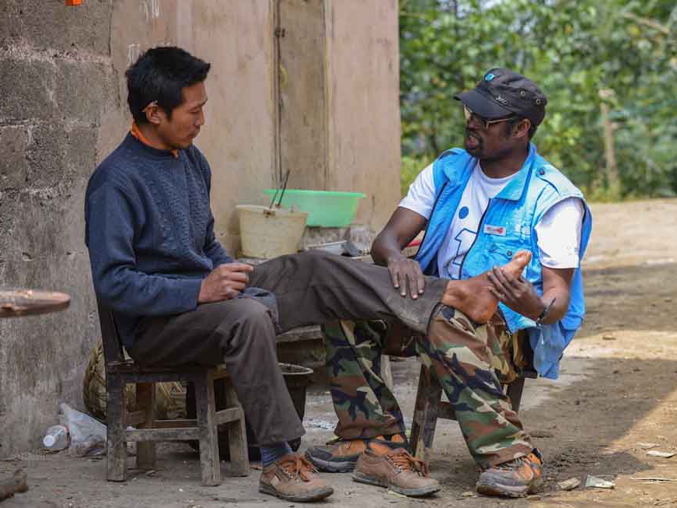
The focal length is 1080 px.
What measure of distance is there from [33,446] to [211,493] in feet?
3.53

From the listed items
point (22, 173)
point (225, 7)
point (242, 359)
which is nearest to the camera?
point (242, 359)

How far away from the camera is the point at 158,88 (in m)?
3.98

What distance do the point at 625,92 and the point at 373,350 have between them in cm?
1617

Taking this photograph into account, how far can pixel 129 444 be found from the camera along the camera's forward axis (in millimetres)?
4785

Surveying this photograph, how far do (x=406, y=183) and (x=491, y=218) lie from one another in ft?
25.8

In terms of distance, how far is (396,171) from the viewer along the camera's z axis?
26.2 feet

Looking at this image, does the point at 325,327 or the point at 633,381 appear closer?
the point at 325,327

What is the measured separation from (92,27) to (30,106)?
554mm

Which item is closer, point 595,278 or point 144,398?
point 144,398

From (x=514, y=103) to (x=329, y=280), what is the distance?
1077mm

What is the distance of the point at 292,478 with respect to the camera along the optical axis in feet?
12.6

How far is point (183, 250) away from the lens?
4.05 m

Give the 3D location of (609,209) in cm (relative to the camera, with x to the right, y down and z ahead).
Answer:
(375, -61, 1498)

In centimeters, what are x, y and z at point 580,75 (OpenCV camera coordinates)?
(362, -266, 1620)

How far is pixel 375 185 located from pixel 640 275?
3.98 m

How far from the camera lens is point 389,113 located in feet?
26.0

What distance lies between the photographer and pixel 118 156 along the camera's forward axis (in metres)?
4.02

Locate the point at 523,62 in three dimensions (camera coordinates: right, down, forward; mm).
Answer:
(2590, -2677, 15153)

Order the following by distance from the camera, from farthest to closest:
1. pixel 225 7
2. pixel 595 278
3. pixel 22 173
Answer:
1. pixel 595 278
2. pixel 225 7
3. pixel 22 173

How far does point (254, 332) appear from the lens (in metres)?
3.77

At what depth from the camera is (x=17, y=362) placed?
14.9 feet

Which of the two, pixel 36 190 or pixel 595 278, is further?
pixel 595 278
